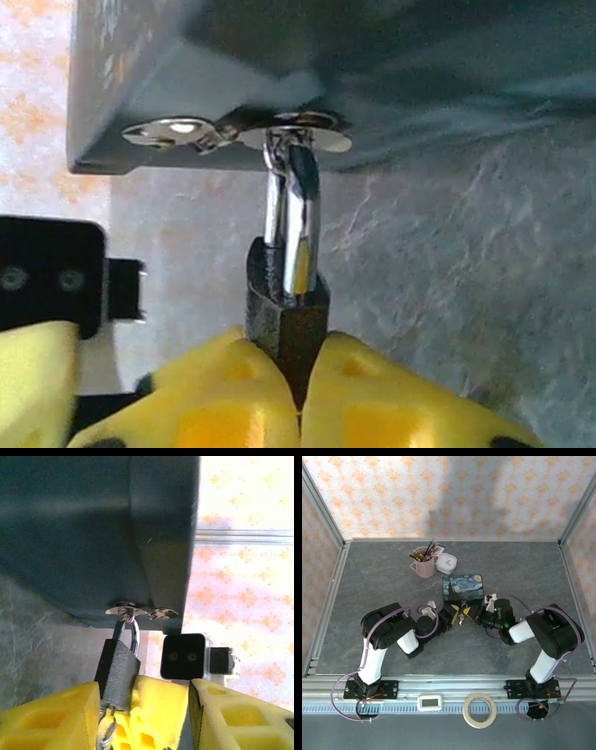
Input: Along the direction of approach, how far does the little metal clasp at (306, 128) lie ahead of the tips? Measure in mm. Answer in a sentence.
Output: That'd be 16 mm.
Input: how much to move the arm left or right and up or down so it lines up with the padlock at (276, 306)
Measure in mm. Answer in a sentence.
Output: I'd say 4 mm left and 14 mm up.
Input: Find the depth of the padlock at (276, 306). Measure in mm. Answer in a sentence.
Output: It's about 86 mm away.
